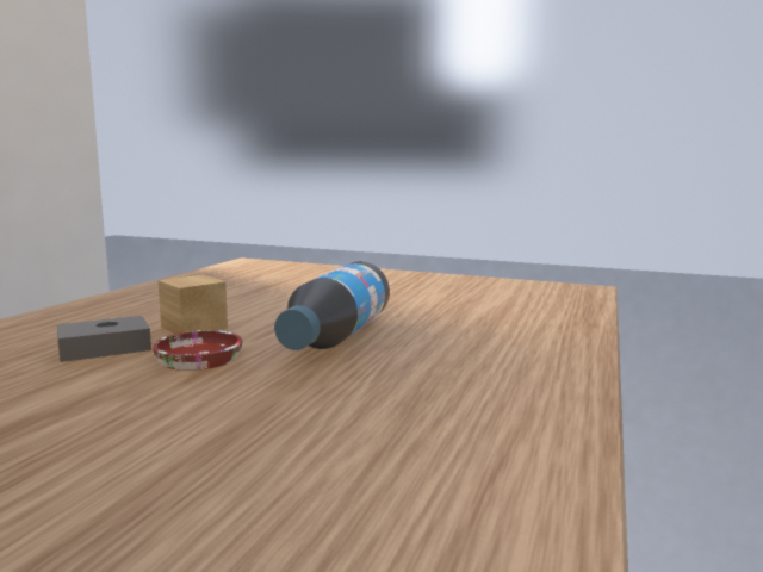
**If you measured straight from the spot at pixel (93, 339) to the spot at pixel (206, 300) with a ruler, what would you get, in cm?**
9.6

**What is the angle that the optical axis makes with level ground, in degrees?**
12

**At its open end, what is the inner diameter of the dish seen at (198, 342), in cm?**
5.8

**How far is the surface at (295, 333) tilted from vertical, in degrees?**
0

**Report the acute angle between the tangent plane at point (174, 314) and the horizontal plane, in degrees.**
90

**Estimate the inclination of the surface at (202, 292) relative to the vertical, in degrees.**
1

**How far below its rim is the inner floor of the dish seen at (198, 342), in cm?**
0.9

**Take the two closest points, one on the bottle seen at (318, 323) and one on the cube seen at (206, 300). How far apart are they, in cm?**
7.2

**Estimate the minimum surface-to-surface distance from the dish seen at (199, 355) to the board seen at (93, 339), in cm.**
1.3

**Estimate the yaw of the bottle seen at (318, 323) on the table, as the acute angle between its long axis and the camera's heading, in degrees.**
18

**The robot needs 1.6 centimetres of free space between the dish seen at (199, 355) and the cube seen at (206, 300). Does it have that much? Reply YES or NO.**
YES.

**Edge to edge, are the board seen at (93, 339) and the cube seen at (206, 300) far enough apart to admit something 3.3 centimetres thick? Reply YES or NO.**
NO.

